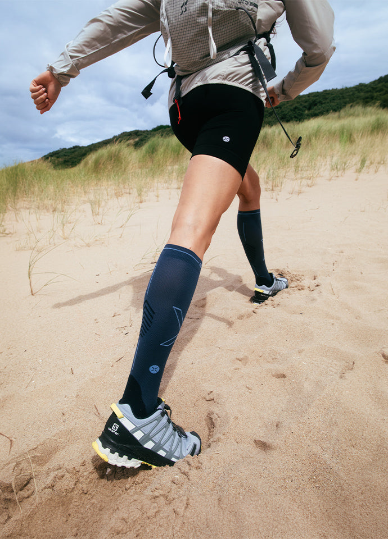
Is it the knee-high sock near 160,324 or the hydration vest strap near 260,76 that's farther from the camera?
The hydration vest strap.
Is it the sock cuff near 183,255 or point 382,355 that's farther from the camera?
Point 382,355.
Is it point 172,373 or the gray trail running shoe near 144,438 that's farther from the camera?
Point 172,373.
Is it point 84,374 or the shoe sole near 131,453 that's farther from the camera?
Point 84,374.
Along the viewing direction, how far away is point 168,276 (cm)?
71.9 cm.
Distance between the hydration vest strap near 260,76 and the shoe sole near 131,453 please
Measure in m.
0.851 m.
